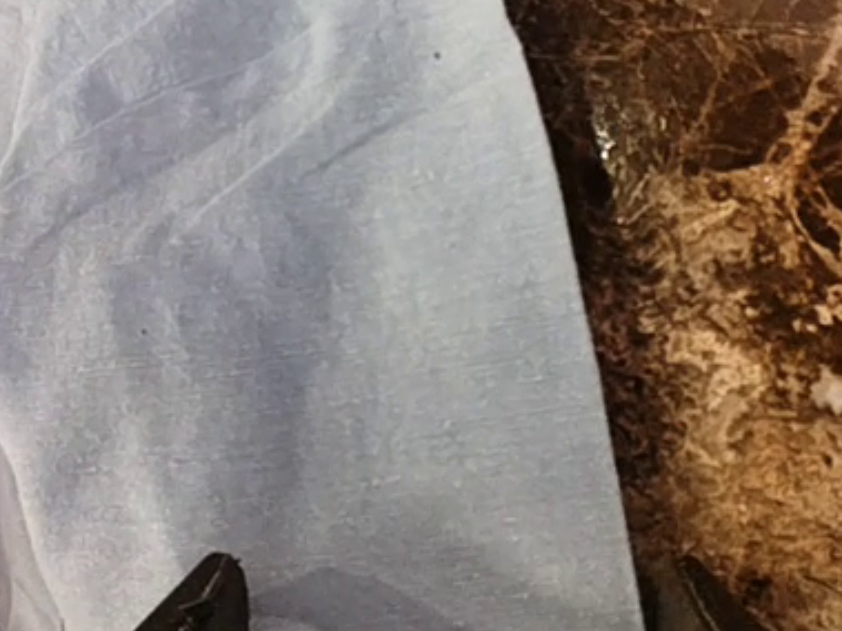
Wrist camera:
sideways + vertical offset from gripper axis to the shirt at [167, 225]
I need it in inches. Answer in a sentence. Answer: The sideways and vertical offset from the gripper's axis to the shirt at [167, 225] is 1.9 in to the left and 1.3 in up.
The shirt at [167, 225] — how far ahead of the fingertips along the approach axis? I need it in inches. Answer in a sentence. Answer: Only counting the approach direction, the shirt at [167, 225] is forward of the fingertip plane by 1.8 in.
